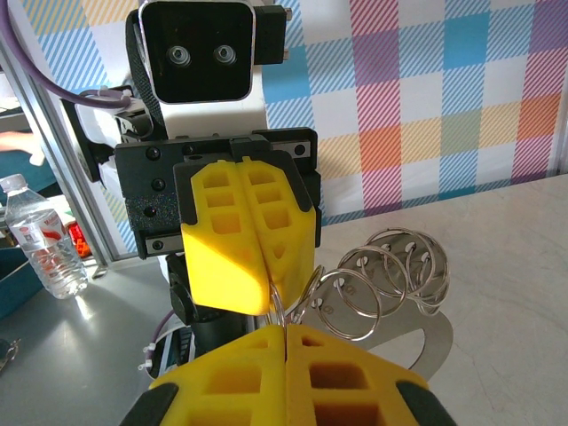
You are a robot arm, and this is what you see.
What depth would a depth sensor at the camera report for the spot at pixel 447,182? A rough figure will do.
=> 31 inches.
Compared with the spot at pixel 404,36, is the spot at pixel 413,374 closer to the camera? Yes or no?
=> Yes.
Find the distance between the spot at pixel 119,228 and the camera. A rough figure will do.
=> 28 inches.
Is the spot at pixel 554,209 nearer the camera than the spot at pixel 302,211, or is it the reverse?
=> The spot at pixel 302,211.
